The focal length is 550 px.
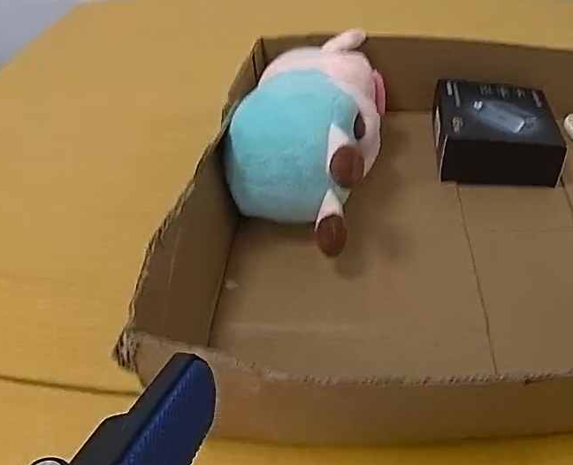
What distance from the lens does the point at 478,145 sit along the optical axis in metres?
0.396

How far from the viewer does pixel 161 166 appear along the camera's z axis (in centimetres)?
48.9

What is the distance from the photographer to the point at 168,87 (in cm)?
61.8

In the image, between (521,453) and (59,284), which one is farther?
(59,284)

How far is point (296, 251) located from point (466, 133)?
160 millimetres

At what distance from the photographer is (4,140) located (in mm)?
562

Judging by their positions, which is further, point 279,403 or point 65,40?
point 65,40

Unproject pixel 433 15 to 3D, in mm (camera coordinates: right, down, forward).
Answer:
(212, -331, 758)

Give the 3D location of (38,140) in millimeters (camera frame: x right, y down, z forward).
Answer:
(-281, -94, 554)

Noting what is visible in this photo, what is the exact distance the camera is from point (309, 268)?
0.368 meters

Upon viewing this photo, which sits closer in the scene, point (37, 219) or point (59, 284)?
point (59, 284)

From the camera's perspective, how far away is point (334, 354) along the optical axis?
31.3cm

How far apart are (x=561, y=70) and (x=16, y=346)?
1.711 ft

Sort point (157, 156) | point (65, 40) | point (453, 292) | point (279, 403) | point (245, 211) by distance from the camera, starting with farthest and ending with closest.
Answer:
point (65, 40)
point (157, 156)
point (245, 211)
point (453, 292)
point (279, 403)

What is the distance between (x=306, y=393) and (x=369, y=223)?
198mm

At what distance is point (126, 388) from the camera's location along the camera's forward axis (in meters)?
0.317

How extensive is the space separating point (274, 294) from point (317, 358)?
0.057 m

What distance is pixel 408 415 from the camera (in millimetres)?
233

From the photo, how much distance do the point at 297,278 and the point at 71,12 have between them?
0.828 m

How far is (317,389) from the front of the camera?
0.217m

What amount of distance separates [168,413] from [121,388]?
242mm

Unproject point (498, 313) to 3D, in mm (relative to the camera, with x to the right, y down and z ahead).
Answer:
(131, 53, 322)

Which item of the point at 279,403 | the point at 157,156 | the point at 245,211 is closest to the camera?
the point at 279,403
